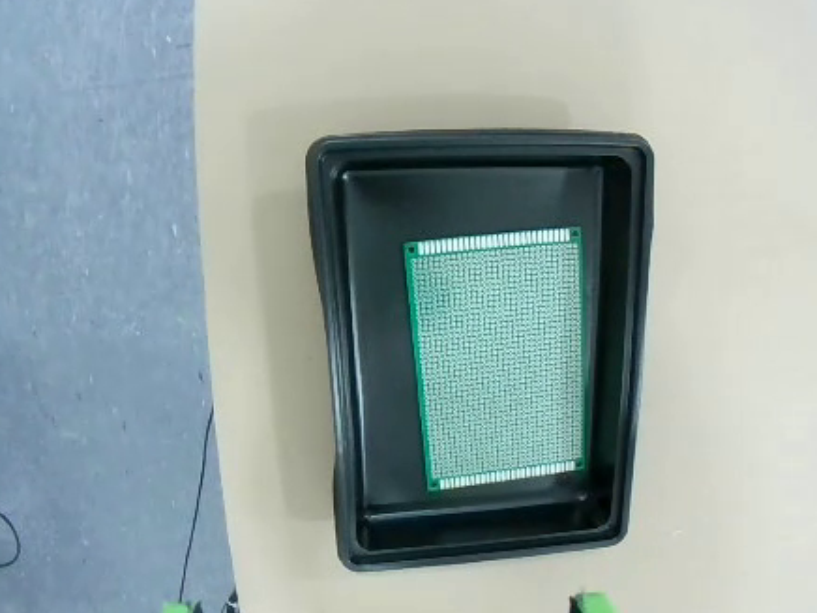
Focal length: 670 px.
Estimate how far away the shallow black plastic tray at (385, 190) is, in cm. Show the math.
Real size ≈ 13.2 cm
Edge pixels: (330, 353), (640, 340)
Size in the image = sqrt((640 - 330)^2 + (353 - 340)^2) = 310 px
Depth = focal length * real size / size in the image = 670 * 13.2 / 310 = 28.5 cm
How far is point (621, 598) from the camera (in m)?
0.364
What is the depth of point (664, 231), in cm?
29.3
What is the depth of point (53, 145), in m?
1.020
